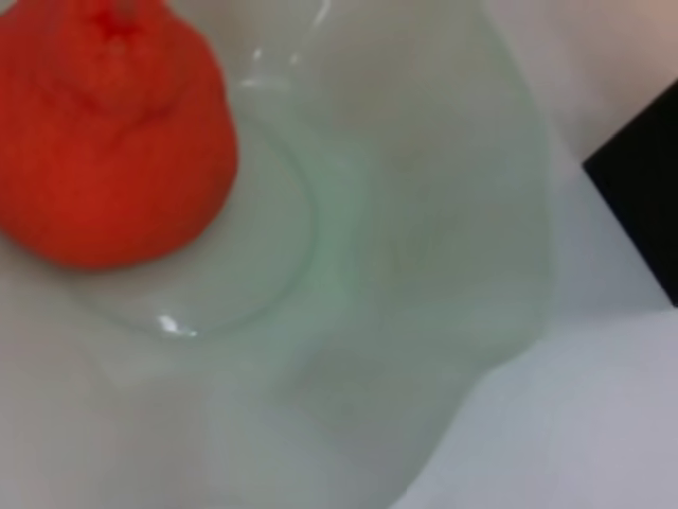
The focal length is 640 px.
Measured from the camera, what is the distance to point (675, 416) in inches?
9.36

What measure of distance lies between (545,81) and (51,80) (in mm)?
214

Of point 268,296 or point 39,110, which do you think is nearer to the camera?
point 39,110

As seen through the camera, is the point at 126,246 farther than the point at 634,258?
No

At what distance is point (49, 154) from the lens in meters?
0.155

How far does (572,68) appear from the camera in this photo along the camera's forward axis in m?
0.298

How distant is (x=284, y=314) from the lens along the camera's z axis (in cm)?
21.0

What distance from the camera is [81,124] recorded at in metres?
0.155

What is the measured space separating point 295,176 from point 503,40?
0.129 meters

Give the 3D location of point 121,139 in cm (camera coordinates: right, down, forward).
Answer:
(-5.1, -2.9, 15.8)

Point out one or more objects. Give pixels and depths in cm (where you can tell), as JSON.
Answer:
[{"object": "orange", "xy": [107, 139], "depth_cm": 15.7}, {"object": "fruit plate", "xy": [445, 276]}, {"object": "pen holder", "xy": [646, 203], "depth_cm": 24.8}]

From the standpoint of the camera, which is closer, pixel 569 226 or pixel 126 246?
pixel 126 246

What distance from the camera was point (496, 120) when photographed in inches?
9.97

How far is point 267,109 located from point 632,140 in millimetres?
136

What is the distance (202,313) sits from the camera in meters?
0.203

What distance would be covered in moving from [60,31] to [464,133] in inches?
5.88

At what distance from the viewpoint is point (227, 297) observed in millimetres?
207

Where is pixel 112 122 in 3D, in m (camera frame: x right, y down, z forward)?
(-0.052, -0.032, 0.155)
